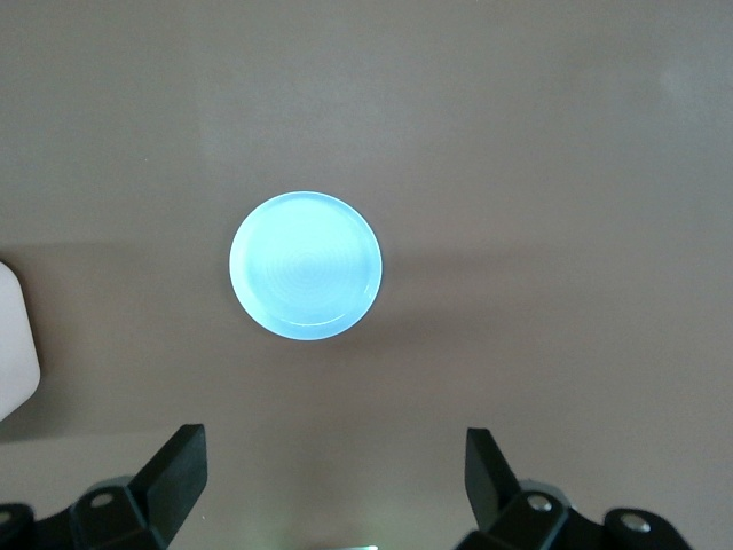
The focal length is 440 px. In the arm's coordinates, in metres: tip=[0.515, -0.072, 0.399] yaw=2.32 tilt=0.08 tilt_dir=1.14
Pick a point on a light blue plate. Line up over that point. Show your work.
Light blue plate: pixel (304, 258)
Spot straight below the gripper: (348, 265)
Error right in the picture ≈ -0.054 m
Error up in the picture ≈ 0.011 m
Picture right, in the arm's axes = (cos(yaw), sin(yaw)) = (cos(2.32), sin(2.32)) = (-0.681, 0.732)
Picture up, in the arm's axes = (-sin(yaw), cos(yaw)) = (-0.732, -0.681)
Move = error right × picture right + error up × picture up = -0.054 × (-0.681, 0.732) + 0.011 × (-0.732, -0.681) = (0.029, -0.047) m
Target = tip + move = (0.515, -0.072) + (0.029, -0.047) = (0.544, -0.119) m
Length of the move = √(0.029² + (-0.047)²) = 0.055 m
Lined up already (within 0.02 m)? 0.055 ≥ 0.02, so no
